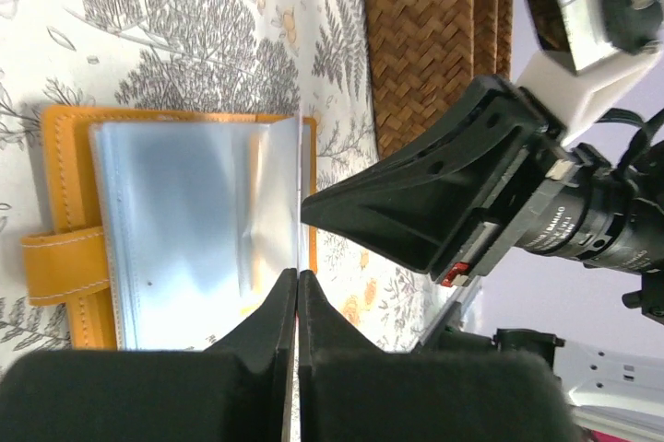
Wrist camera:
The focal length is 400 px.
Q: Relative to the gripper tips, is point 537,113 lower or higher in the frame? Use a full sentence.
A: Point 537,113 is higher in the frame.
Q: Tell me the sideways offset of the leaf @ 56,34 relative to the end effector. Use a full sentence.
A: To be in line with the leaf @ 56,34, the fingertips should slide 7.9 centimeters left.
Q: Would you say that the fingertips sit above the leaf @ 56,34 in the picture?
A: No.
